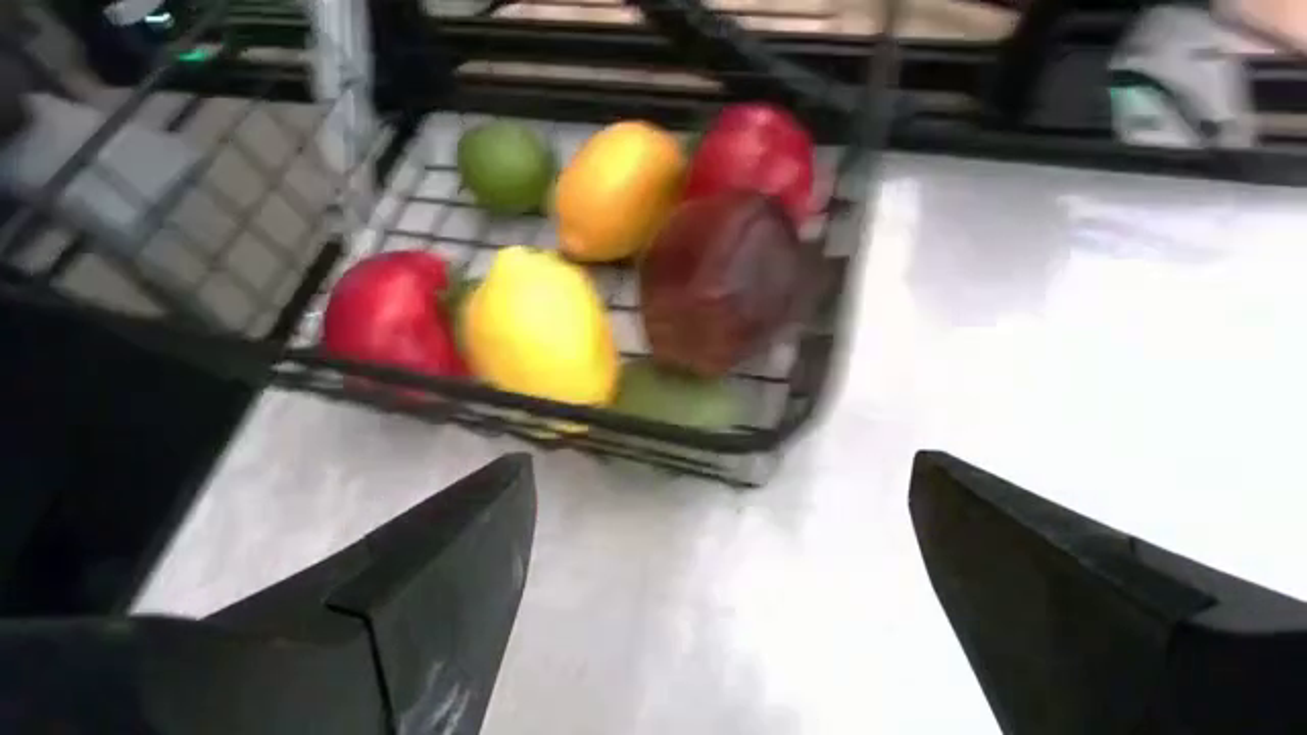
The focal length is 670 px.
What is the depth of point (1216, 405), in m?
0.25
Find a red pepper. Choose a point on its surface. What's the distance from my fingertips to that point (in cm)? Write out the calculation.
Where the fingertips would meet: at (726, 489), depth ≈ 10.9 cm
Red pepper: at (389, 329), depth ≈ 24.1 cm
Ahead = object depth - fingertip depth = 24.1 - 10.9 = 13.2 cm
Right of the fingertips ≈ -11.0 cm
Down from the fingertips ≈ -3.5 cm
Straight-line distance = sqrt(ahead^2 + right^2 + down^2) = sqrt(13.2^2 + (-11.0)^2 + (-3.5)^2) = 17.5 cm
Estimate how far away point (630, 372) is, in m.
0.25
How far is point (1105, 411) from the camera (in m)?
0.26
